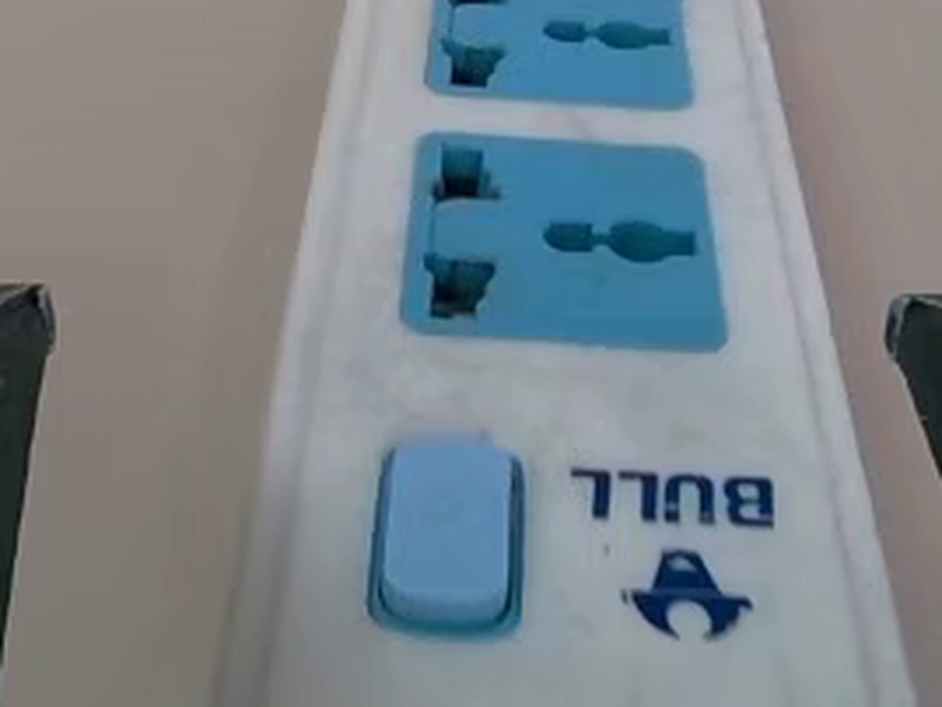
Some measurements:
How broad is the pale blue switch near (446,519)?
0.012 m.
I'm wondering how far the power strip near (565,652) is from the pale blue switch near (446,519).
0.015 m.
